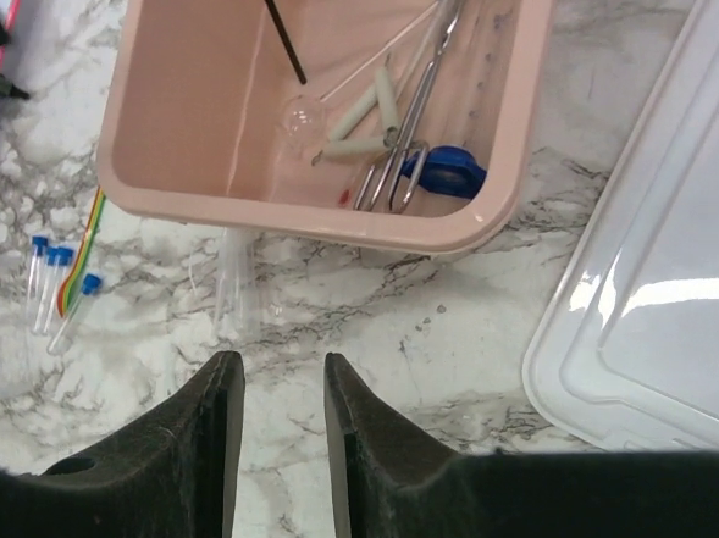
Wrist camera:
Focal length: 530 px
hand lateral shift for the white lid located at <698, 232> = 21.5 cm to the right
the white lid located at <698, 232> approach-axis distance ahead of gripper = 12.2 cm
